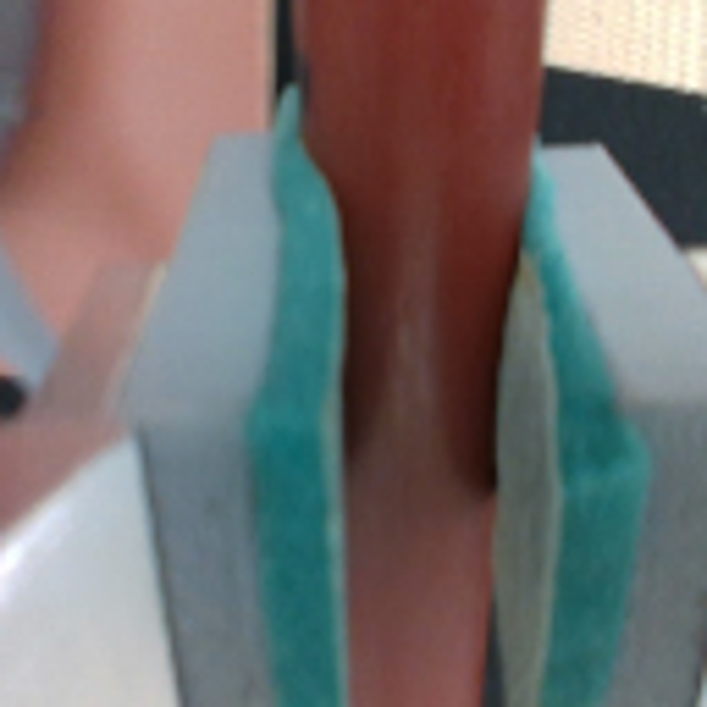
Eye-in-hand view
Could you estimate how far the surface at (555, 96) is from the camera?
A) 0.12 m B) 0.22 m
B)
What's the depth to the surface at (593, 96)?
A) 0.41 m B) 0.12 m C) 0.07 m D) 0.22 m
D)
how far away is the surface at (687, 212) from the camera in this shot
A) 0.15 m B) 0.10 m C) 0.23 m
C)
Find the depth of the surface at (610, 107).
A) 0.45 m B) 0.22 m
B)
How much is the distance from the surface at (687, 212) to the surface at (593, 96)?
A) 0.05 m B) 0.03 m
A)
